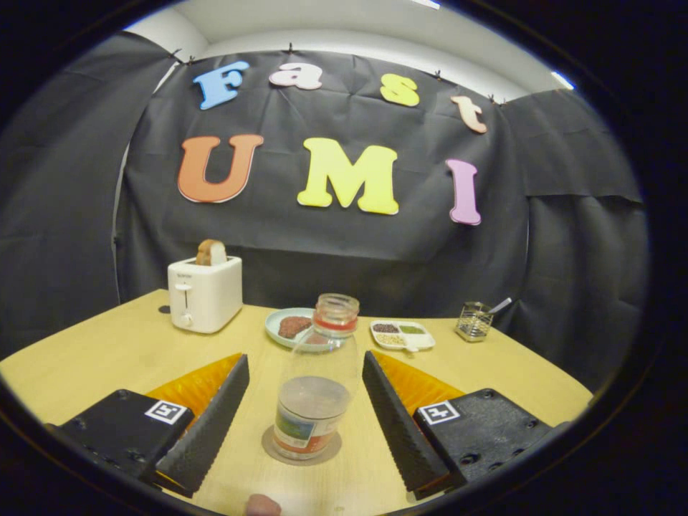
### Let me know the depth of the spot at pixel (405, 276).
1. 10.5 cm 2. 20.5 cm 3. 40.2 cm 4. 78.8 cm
4

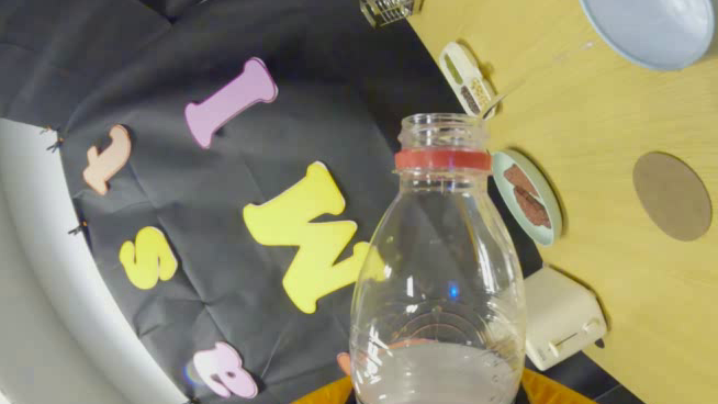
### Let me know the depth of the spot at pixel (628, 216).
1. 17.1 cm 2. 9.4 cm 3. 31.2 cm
3

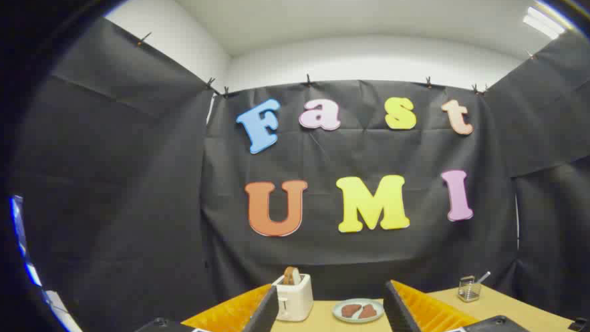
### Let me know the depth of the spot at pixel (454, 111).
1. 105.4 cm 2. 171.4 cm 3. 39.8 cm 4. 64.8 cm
1

